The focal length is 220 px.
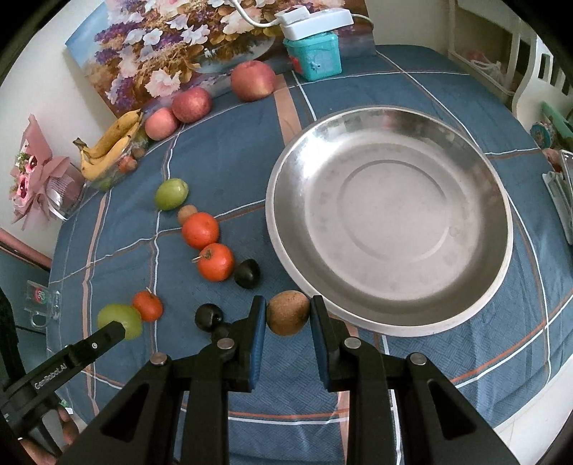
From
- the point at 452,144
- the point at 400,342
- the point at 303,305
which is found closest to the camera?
the point at 303,305

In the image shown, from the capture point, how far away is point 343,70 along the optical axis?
11.30 inches

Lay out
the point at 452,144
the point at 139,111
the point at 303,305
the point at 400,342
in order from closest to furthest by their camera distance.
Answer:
1. the point at 303,305
2. the point at 400,342
3. the point at 452,144
4. the point at 139,111

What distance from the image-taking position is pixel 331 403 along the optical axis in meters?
0.139

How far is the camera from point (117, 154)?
308 mm

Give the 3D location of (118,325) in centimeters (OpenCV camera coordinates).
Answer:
(-14.5, 6.9, 14.1)

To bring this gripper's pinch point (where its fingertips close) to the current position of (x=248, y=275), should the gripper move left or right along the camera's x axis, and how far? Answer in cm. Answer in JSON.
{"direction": "left", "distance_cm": 3.2}

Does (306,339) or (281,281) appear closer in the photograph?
(306,339)

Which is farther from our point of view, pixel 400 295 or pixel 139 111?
pixel 139 111

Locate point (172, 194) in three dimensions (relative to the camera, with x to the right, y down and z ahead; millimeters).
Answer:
(-140, -64, 242)

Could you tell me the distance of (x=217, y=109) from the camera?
33.6 cm

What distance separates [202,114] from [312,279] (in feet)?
1.190

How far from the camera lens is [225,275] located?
0.631 feet

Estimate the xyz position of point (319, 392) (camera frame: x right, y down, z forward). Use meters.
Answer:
(0.027, 0.116, 0.144)

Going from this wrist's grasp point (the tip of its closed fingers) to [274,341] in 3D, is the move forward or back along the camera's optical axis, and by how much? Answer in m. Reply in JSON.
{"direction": "forward", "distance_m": 0.043}

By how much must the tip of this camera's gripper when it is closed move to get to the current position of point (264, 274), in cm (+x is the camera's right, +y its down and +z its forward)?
(-2.0, -1.1, 6.7)

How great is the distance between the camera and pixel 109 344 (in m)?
0.122

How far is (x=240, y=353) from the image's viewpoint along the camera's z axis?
75 millimetres

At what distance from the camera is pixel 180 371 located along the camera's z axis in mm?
65

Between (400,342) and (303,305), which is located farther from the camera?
(400,342)

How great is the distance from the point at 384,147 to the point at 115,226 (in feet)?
1.394

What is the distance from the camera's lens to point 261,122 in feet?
0.889

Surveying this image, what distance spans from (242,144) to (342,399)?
0.302 meters

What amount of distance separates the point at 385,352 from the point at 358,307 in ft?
0.153

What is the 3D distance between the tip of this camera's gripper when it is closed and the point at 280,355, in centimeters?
6.6

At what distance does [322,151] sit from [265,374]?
0.221 m
